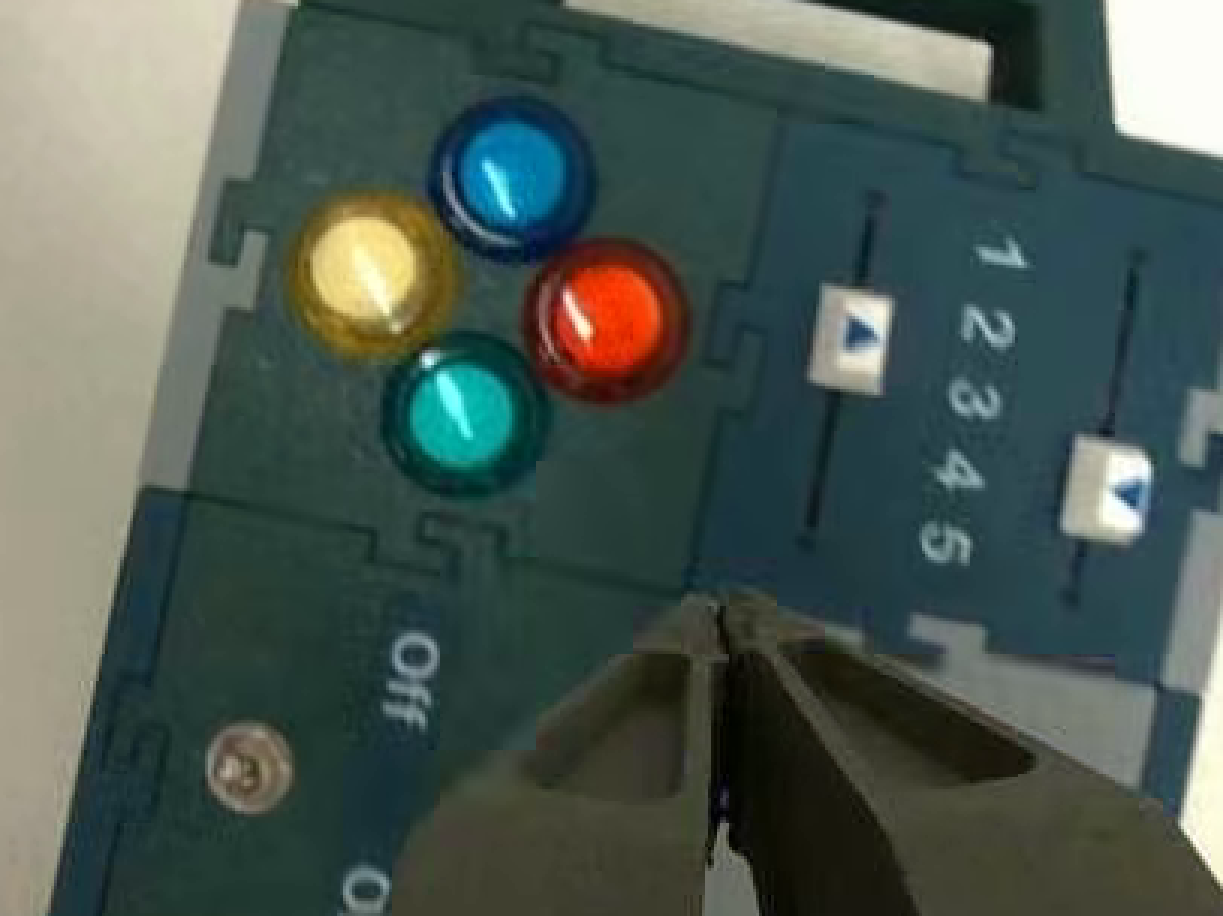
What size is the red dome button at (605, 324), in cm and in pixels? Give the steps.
Real size ~ 3.1 cm
Opposite edges: (605, 239), (605, 402)
Size in pixels = 402 - 239 = 163 px
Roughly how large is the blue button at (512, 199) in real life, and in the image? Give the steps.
Real size ~ 3.0 cm
Opposite edges: (512, 100), (512, 260)
Size in pixels = 260 - 100 = 160 px
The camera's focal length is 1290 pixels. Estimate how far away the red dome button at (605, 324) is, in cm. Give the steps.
Distance from the camera = focal length * real size / size in pixels = 1290 * 3.1 / 163 = 24.5 cm
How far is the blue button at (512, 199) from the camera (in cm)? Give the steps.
Distance from the camera = focal length * real size / size in pixels = 1290 * 3.0 / 160 = 24.2 cm
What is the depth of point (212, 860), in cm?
24.8
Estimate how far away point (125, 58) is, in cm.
33.3
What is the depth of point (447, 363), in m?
0.243
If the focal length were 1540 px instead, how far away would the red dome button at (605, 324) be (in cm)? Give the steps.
Distance from the camera = focal length * real size / size in pixels = 1540 * 3.1 / 163 = 29.3 cm
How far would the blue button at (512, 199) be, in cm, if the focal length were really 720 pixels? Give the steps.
Distance from the camera = focal length * real size / size in pixels = 720 * 3.0 / 160 = 13.5 cm
